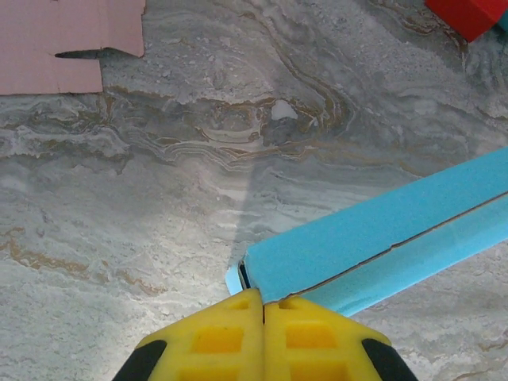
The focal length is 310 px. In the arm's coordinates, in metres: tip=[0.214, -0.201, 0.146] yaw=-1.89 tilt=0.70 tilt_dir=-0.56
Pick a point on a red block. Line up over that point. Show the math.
Red block: at (471, 17)
Spot straight below the gripper: (225, 281)
Error right in the image ≈ 0.217 m
Error up in the image ≈ 0.232 m
Image right, in the arm's axes = (cos(yaw), sin(yaw)) = (cos(-1.89), sin(-1.89)) = (-0.314, -0.949)
Image up, in the arm's axes = (-sin(yaw), cos(yaw)) = (0.949, -0.314)
Move = error right · image right + error up · image up = 0.217 · (-0.314, -0.949) + 0.232 · (0.949, -0.314) = (0.152, -0.279) m
Target = tip + move = (0.214, -0.201) + (0.152, -0.279) = (0.366, -0.480) m
Length of the move = √(0.152² + (-0.279)²) = 0.318 m
Lined up before the move (within 0.02 m)? 0.318 ≥ 0.02, so no
